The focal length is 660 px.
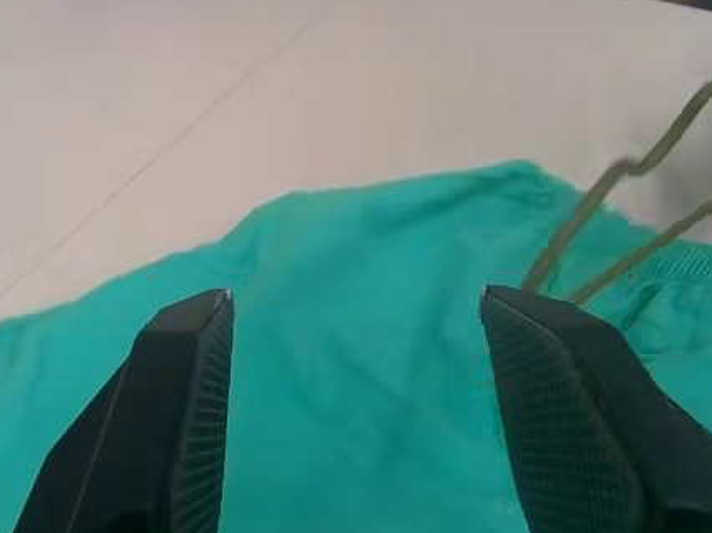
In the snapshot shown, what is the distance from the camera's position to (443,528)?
0.212 metres

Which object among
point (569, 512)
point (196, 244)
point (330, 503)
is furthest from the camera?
point (196, 244)

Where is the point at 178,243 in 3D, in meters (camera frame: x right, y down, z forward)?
(-0.083, -0.011, 0.304)

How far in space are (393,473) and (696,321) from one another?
15.1cm

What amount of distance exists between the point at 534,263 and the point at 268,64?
0.759ft

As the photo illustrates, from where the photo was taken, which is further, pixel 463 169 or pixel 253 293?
pixel 463 169

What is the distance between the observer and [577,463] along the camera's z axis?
0.072 metres

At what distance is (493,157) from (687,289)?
128 mm

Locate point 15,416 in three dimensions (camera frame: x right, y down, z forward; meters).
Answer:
(-0.118, 0.052, 0.222)

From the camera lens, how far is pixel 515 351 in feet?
0.298

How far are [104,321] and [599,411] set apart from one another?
22.5 centimetres

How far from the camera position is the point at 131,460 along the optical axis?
63 mm

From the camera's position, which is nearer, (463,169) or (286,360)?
(286,360)

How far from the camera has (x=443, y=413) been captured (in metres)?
0.243

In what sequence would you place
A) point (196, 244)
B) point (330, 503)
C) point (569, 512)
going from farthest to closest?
point (196, 244) > point (330, 503) > point (569, 512)

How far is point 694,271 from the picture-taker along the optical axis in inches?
11.99

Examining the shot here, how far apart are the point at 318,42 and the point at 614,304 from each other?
27.9 centimetres

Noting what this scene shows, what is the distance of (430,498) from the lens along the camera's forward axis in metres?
0.220

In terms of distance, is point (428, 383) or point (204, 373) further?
point (428, 383)

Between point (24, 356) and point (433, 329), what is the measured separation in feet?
0.516

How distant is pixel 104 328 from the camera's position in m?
0.254

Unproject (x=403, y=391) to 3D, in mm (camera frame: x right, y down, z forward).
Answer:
(17, 46, 247)

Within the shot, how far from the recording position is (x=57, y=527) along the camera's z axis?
0.193 ft
